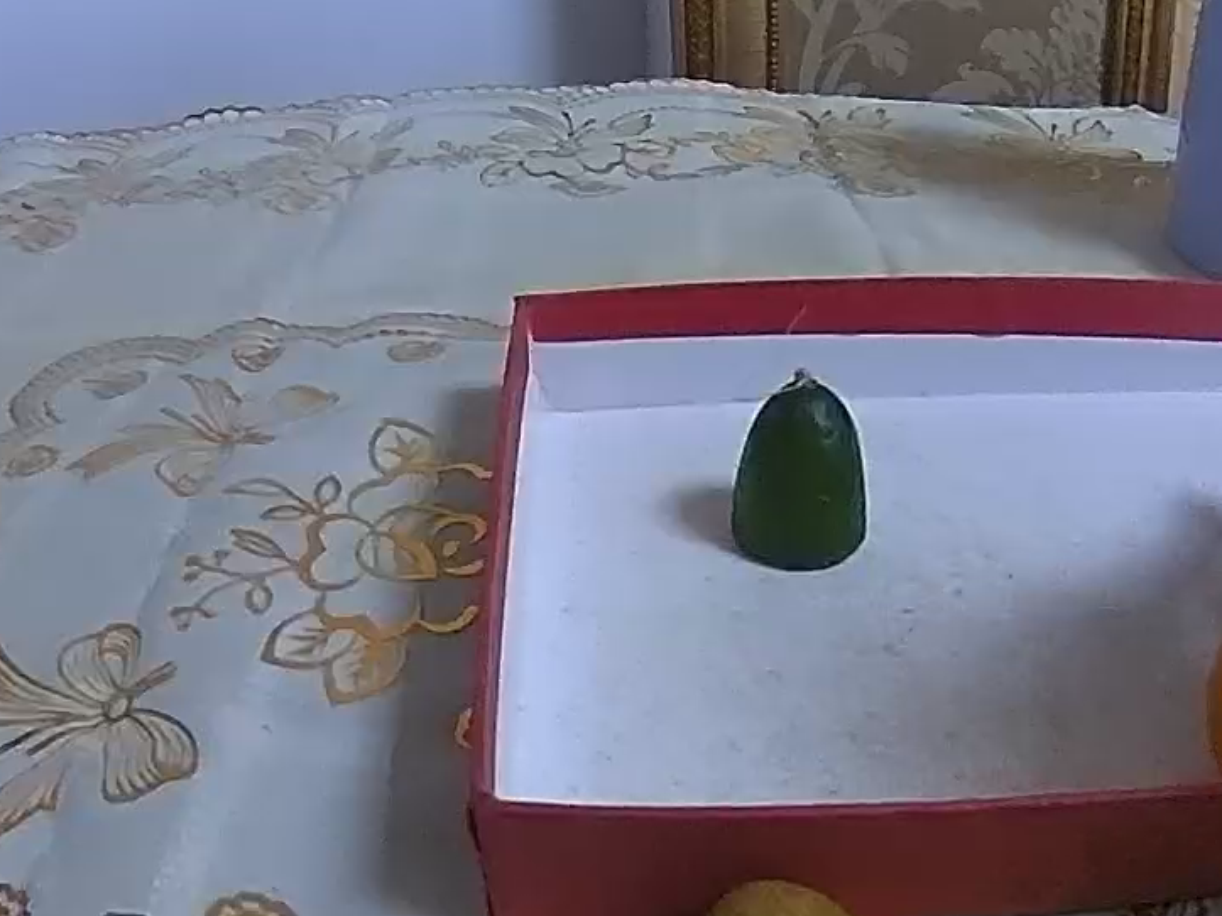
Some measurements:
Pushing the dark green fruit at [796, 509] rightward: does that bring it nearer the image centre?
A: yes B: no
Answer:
B: no
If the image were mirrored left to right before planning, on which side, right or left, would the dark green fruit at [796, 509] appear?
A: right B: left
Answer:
B: left
